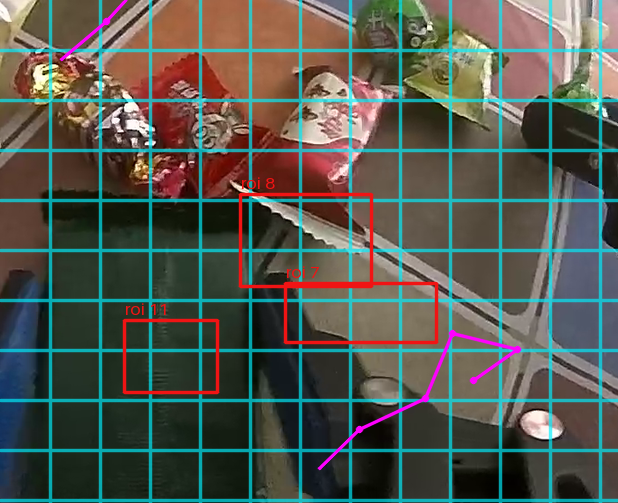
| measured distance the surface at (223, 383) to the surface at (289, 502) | 32 millimeters |
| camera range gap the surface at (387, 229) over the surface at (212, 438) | 45 millimeters |
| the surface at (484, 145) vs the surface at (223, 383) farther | the surface at (484, 145) |
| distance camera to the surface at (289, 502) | 115 millimeters |
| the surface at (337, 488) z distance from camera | 74 millimeters |
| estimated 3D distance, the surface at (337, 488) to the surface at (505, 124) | 145 millimeters |
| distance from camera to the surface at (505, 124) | 182 millimeters |
